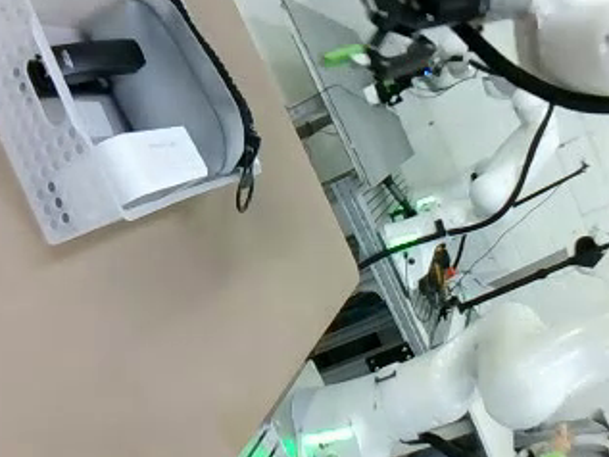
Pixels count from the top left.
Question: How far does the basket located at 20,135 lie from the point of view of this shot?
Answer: About 46.1 cm.

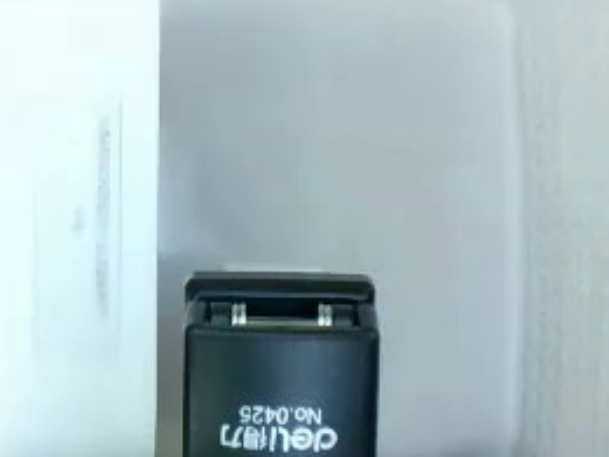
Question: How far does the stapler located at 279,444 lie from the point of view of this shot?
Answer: About 11.2 cm.

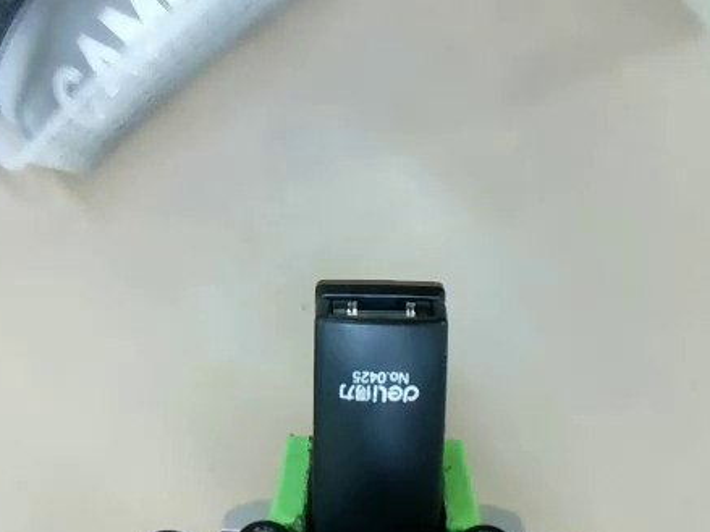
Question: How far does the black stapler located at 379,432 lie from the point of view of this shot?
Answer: About 11.2 cm.

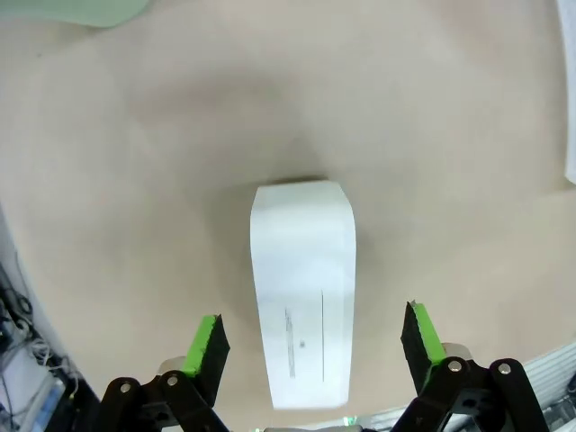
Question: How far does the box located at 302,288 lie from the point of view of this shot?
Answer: About 14.8 cm.

